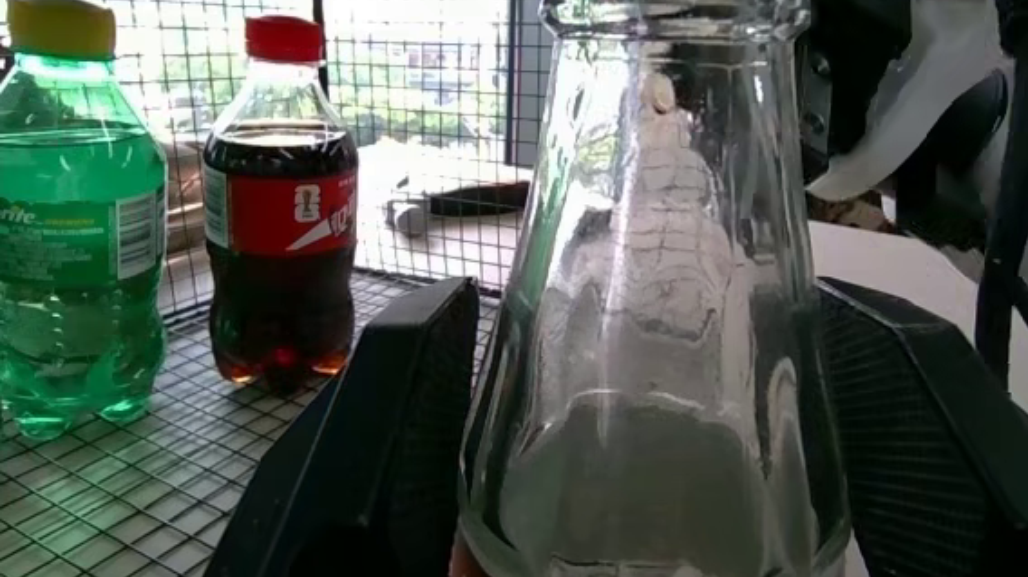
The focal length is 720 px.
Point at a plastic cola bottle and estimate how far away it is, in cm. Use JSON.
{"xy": [281, 248], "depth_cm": 29.6}
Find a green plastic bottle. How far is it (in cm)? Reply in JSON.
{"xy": [75, 210], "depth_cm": 24.6}
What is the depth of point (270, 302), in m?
0.304
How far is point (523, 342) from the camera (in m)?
0.081
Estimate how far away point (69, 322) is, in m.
0.261
